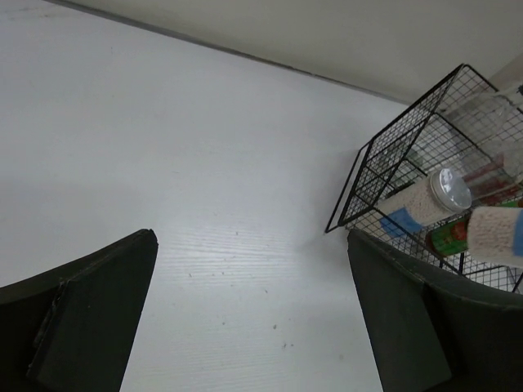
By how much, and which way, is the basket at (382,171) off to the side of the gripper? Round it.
Right by 19 cm.
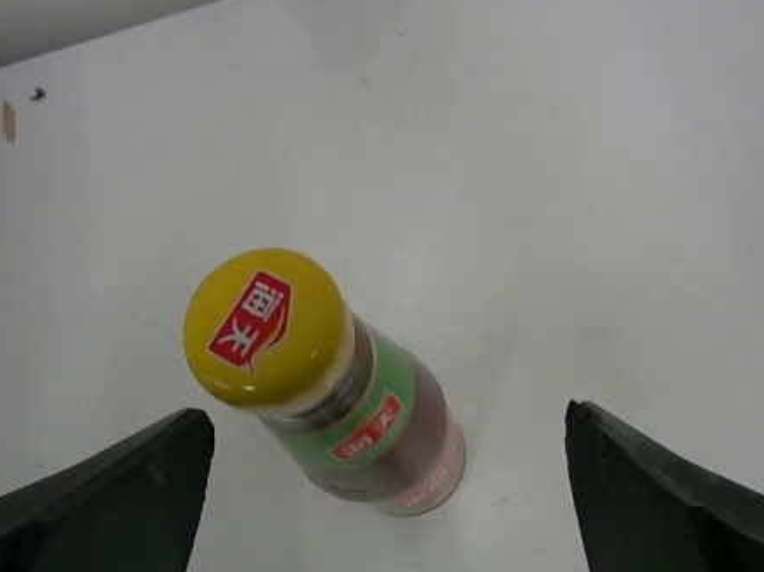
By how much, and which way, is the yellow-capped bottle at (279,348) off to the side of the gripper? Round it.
Left by 2 cm.
